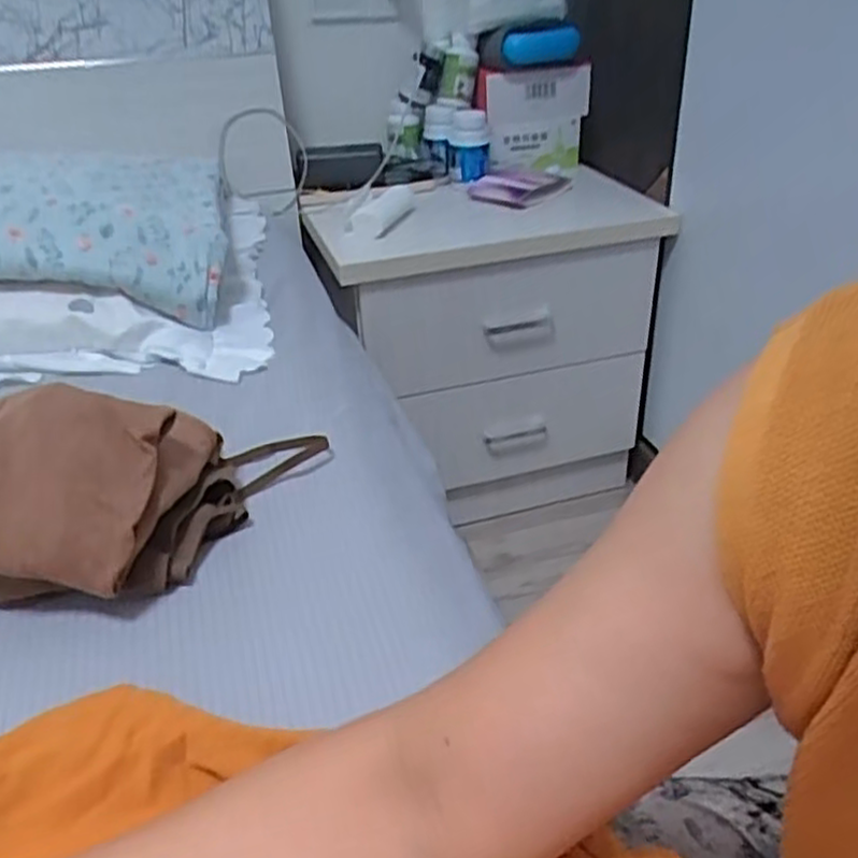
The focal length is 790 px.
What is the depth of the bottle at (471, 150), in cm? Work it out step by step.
Endpoints: (468, 108), (468, 183)
True span ≈ 11.3 cm
Span in pixels = 183 - 108 = 75 px
Distance from the camera = focal length * true span / span in pixels = 790 * 11.3 / 75 = 119.0 cm
